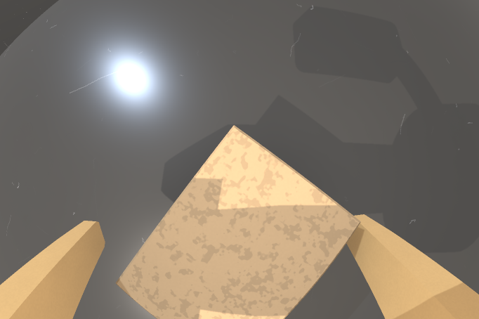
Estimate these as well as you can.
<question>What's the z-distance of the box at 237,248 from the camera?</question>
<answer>76 mm</answer>
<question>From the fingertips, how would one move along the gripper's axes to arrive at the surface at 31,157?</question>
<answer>166 mm left; 8 mm up; 79 mm forward</answer>
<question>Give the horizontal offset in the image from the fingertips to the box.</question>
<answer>4 mm right</answer>
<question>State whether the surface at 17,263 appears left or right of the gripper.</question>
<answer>Left</answer>
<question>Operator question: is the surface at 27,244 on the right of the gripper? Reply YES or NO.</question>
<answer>NO</answer>
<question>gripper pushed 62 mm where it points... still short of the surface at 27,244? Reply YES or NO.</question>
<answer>NO</answer>
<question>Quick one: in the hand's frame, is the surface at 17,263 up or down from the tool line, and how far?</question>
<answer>80 mm down</answer>
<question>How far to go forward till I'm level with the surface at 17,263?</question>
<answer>37 mm</answer>
